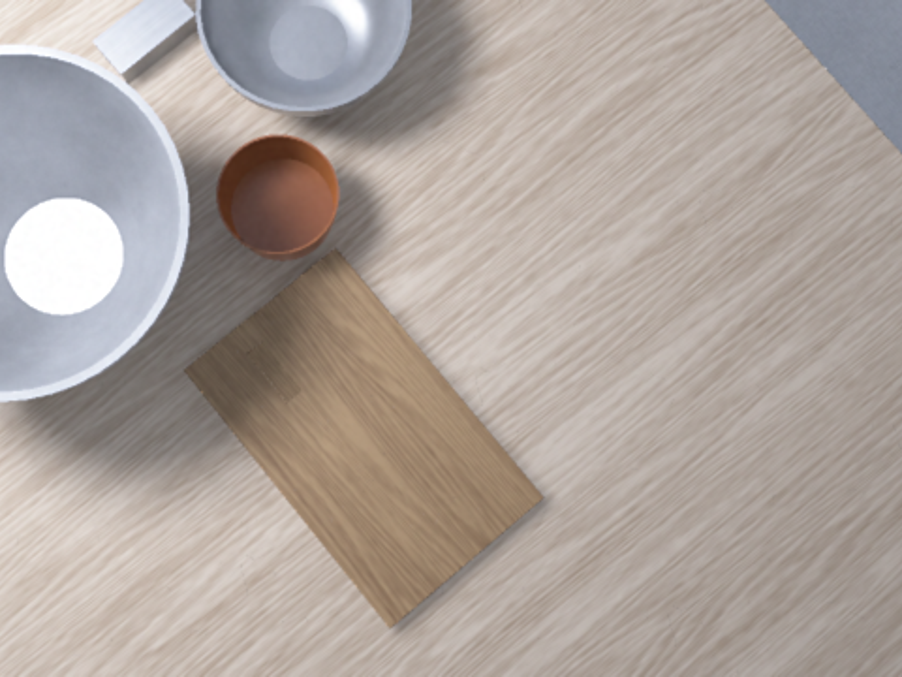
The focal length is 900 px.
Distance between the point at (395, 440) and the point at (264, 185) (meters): 0.196 meters
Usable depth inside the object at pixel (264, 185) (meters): 0.035 meters
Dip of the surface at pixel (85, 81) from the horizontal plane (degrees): 76°
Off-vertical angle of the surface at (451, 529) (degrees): 90°
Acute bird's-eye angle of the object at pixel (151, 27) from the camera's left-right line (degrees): 41°
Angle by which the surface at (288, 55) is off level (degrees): 0°
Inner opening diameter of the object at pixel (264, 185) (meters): 0.077 meters
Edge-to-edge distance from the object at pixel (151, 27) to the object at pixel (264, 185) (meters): 0.102 meters
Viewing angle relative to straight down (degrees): 9°
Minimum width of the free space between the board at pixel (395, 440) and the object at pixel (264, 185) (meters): 0.008 meters
